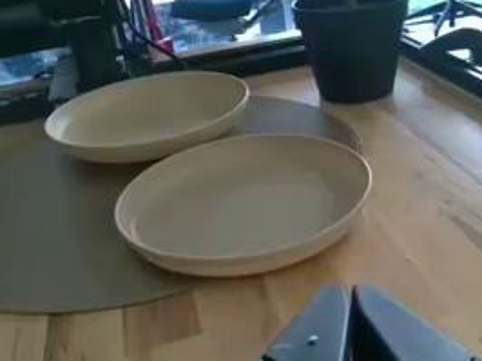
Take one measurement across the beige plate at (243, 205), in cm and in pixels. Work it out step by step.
Actual size ≈ 17.8 cm
Edge pixels: (116, 204), (361, 204)
Apparent size = 361 − 116 = 245 px
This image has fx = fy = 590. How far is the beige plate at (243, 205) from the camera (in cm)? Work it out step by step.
Distance from the camera = focal length × actual size ÷ apparent size = 590 × 17.8 ÷ 245 = 42.9 cm
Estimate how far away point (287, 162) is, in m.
0.49
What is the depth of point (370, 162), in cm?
49.6
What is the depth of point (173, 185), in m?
0.47
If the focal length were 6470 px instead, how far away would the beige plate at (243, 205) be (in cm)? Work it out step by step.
Distance from the camera = focal length × actual size ÷ apparent size = 6470 × 17.8 ÷ 245 = 470.1 cm
